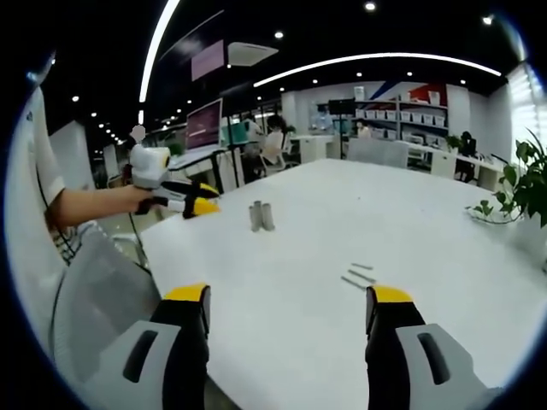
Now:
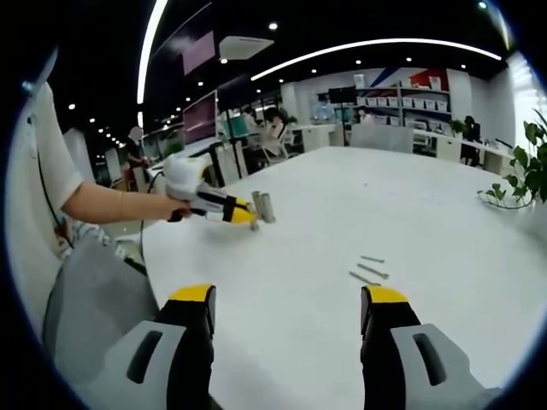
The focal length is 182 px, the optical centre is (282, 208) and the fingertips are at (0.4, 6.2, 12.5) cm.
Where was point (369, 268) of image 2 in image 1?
[359, 274]
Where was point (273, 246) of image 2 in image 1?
[270, 252]
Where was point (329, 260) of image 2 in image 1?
[323, 267]
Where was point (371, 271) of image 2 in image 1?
[361, 276]
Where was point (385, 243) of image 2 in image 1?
[375, 252]
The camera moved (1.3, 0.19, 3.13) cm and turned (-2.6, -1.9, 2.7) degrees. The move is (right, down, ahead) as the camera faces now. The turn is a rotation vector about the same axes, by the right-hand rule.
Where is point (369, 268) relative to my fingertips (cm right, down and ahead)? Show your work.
Match in image 1: (359, 274)
Lens distortion: too large to triangulate
Estimated depth ≈ 23.9 cm
Right of the camera ≈ 13.0 cm
Down from the camera ≈ 8.9 cm
From the fingertips = (right, down, depth) − fingertips = (13.0, 8.9, 23.9) − (0.4, 6.2, 12.5) = (12.6, 2.7, 11.4) cm
Would the fingertips close on that exact spot? no
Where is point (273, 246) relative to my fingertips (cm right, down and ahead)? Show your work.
Match in image 1: (270, 252)
Lens distortion: small
With the camera's turn undone = (270, 252) rotated by (2.6, 1.9, -2.7) degrees = (278, 244)
Disparity in x = 278 − 273 = 5 px, too small to triangulate
Estimated depth ≈ 32.7 cm
Right of the camera ≈ -1.8 cm
Down from the camera ≈ 6.9 cm
From the fingertips = (right, down, depth) − fingertips = (-1.8, 6.9, 32.7) − (0.4, 6.2, 12.5) = (-2.2, 0.7, 20.2) cm
Would the fingertips close on that exact spot? no
